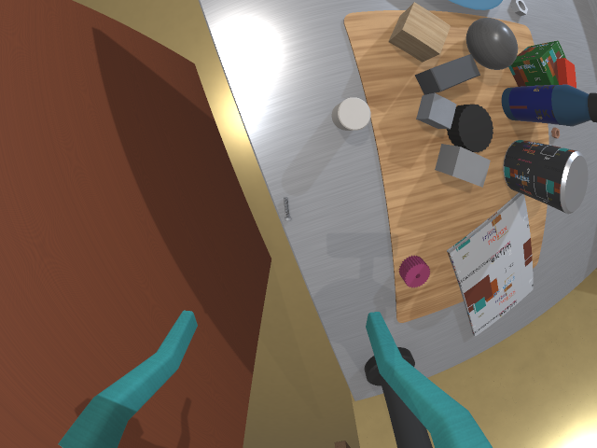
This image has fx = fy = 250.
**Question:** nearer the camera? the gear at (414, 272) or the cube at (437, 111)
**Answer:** The cube

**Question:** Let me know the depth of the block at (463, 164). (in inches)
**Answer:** 8.7 inches

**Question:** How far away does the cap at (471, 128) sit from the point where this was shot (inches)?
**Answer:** 8.6 inches

